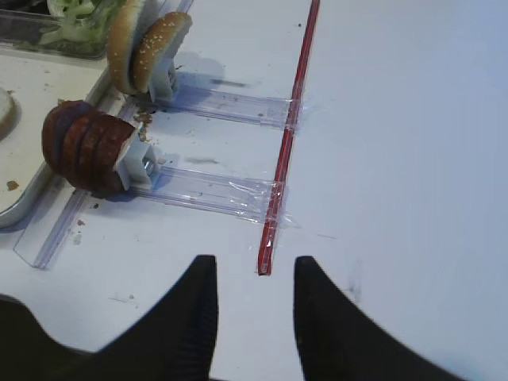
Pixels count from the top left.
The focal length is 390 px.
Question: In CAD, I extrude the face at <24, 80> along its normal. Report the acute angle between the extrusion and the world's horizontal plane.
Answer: Around 89°

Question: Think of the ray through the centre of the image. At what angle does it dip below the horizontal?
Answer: Around 56°

